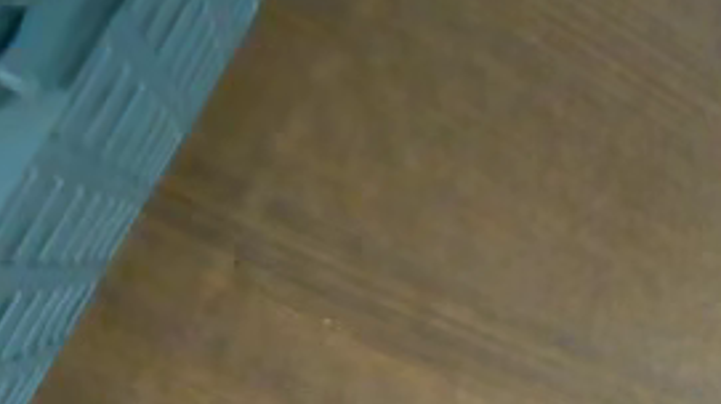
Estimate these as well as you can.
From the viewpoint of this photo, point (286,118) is 45.2 centimetres away.
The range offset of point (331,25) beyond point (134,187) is 9.6 centimetres.
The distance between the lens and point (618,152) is 45.0 centimetres.
